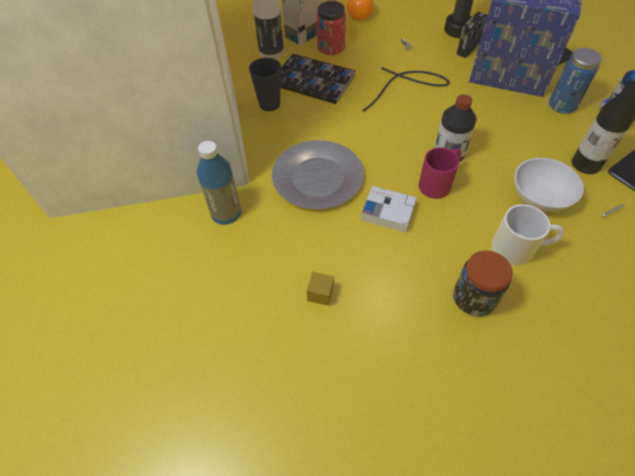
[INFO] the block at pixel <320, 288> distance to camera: 81.3 centimetres.
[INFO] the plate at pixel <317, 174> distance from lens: 100.4 centimetres.
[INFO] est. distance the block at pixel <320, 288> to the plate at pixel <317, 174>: 29.0 centimetres.
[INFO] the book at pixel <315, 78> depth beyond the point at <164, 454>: 46.4 centimetres.
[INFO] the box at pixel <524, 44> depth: 104.7 centimetres.
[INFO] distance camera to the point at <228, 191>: 87.3 centimetres.
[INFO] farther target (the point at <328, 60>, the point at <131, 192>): The point at <328, 60>.
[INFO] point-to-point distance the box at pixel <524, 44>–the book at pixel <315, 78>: 47.3 centimetres.
